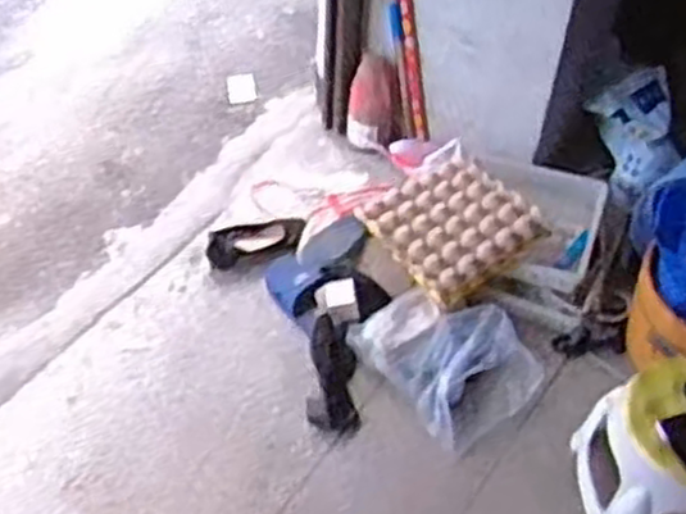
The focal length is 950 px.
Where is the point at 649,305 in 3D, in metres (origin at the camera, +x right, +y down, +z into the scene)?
(0.610, 0.097, 1.849)

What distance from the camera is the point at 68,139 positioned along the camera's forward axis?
2.505 metres

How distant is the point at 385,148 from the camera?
2.321 meters

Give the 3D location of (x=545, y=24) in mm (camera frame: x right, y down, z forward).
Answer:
(430, -493, 1987)

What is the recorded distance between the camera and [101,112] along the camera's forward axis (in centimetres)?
257.8

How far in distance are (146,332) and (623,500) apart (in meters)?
1.007

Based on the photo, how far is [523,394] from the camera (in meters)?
1.846

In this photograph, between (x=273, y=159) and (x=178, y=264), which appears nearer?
(x=178, y=264)

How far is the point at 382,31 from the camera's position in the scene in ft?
7.222

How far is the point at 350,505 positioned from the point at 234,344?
431 mm

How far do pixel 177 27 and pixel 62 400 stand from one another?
1375 mm

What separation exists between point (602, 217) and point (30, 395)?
1.290 metres

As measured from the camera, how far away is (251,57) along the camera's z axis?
274.5 cm

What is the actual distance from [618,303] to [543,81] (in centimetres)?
51.4

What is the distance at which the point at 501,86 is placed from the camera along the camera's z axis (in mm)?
2122

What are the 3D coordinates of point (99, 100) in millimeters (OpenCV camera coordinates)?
(-653, -422, 2610)

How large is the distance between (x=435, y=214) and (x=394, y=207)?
3.79 inches

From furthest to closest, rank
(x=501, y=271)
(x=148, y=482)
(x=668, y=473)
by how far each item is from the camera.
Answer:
(x=501, y=271) → (x=148, y=482) → (x=668, y=473)

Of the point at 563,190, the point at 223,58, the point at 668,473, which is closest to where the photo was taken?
the point at 668,473

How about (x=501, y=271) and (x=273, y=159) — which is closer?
(x=501, y=271)

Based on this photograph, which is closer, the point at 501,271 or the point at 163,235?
the point at 501,271

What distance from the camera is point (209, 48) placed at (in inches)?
109.32

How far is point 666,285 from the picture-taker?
1790 mm
